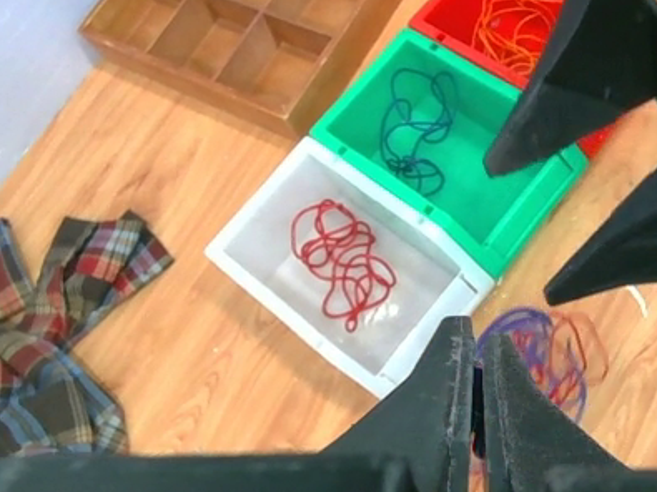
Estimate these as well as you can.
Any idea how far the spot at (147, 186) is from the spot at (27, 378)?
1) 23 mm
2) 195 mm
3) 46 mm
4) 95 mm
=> 2) 195 mm
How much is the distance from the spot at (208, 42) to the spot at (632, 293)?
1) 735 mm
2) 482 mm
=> 2) 482 mm
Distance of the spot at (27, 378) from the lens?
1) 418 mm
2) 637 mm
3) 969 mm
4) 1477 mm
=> 2) 637 mm
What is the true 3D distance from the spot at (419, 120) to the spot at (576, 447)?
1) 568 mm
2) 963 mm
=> 1) 568 mm
